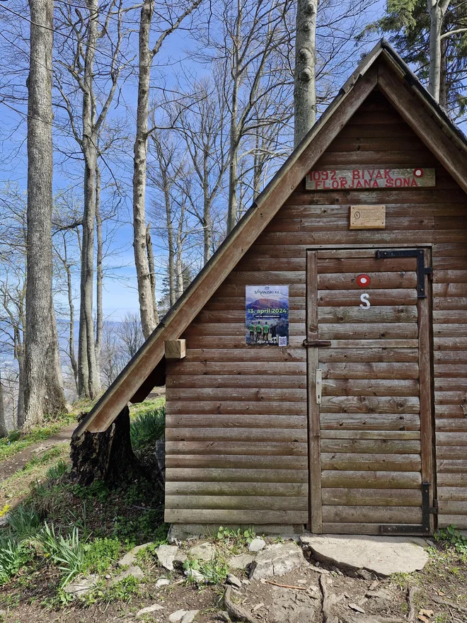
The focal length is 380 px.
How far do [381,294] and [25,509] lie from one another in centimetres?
546

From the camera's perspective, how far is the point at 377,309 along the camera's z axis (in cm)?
415

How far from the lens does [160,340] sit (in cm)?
399

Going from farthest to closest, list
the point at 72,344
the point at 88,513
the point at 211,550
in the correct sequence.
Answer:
the point at 72,344, the point at 88,513, the point at 211,550

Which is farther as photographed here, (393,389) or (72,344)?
(72,344)

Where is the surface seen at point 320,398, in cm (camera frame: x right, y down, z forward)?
(96, 95, 416)

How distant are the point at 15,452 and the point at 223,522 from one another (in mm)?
6017

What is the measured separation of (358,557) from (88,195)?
46.1ft

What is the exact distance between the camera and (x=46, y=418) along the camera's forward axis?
9.32 meters

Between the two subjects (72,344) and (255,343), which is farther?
(72,344)

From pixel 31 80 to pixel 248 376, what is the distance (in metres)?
9.61

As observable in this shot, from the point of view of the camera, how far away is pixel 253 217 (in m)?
3.92

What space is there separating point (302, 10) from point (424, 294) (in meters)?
5.10

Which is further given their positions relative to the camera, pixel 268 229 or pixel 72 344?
pixel 72 344

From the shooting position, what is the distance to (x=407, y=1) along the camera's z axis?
1047 centimetres

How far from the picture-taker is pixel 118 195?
12820mm

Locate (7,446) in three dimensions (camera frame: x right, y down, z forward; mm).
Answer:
(-5172, 3084, 8656)

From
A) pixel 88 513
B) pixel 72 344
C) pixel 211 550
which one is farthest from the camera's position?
pixel 72 344

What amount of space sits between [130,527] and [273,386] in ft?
8.08

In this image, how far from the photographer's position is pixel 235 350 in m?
4.27

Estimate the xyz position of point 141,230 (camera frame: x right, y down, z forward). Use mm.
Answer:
(-2433, -2135, 9969)

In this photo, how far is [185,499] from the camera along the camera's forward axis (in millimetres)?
4199

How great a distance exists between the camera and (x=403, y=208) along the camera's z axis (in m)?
4.12
